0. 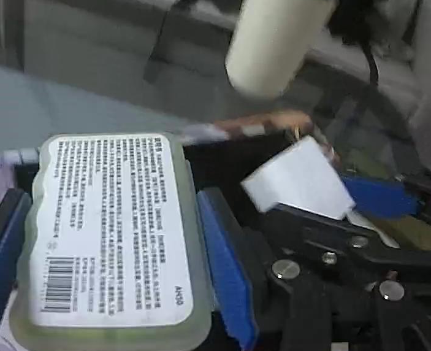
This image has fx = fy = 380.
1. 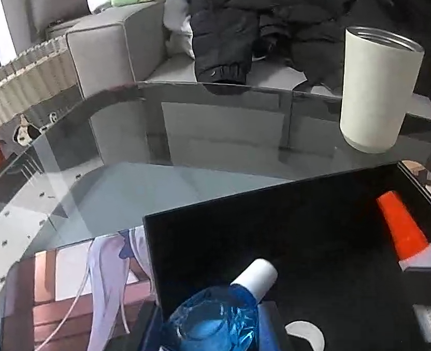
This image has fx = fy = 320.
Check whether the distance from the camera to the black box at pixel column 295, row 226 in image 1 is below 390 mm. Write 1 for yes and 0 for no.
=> 1
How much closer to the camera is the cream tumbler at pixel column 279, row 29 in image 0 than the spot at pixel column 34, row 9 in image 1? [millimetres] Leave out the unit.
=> 707
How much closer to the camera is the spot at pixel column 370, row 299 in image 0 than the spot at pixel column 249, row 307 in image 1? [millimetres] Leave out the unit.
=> 24
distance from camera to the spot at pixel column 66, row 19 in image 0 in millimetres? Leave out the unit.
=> 388
